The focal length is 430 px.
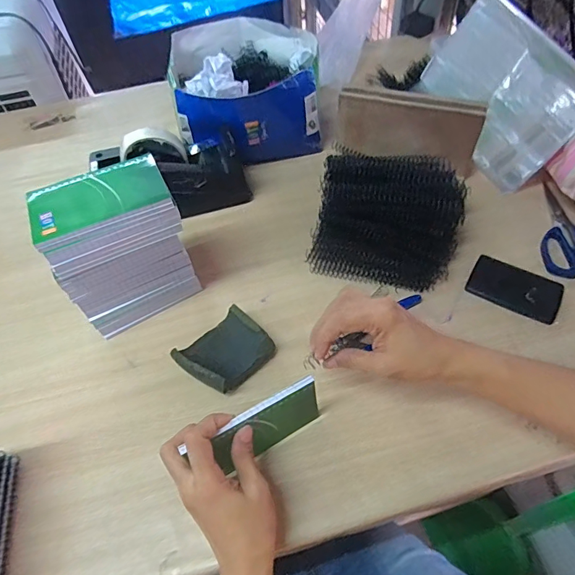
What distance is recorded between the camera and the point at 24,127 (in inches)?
32.11

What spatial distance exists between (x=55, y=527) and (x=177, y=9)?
75.19 inches

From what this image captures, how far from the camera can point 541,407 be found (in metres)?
0.366

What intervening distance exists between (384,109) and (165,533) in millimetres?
584

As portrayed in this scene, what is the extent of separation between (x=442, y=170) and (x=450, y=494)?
1.145ft

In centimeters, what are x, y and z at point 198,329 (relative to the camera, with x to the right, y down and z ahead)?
(-10.8, 5.1, 52.3)

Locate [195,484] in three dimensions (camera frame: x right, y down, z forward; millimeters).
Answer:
(-75, 159, 346)

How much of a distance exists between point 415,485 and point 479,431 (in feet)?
0.298

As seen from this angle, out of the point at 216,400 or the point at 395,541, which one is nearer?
the point at 216,400

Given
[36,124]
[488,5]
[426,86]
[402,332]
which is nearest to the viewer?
[402,332]

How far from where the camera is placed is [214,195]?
0.624m

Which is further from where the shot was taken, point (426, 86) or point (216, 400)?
point (426, 86)

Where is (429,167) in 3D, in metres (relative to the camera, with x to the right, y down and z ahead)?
(0.167, -0.142, 0.504)

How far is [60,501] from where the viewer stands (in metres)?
0.424

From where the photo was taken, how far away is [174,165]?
0.586 m

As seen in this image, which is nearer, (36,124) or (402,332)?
(402,332)

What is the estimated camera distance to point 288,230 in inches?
24.25

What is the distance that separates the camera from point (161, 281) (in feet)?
1.684

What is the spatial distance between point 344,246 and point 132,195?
0.264 metres

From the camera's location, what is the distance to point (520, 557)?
1109mm

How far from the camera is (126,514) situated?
41.2cm

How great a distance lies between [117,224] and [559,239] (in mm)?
554

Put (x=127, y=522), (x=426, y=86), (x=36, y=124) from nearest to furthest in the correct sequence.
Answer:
(x=127, y=522) < (x=426, y=86) < (x=36, y=124)
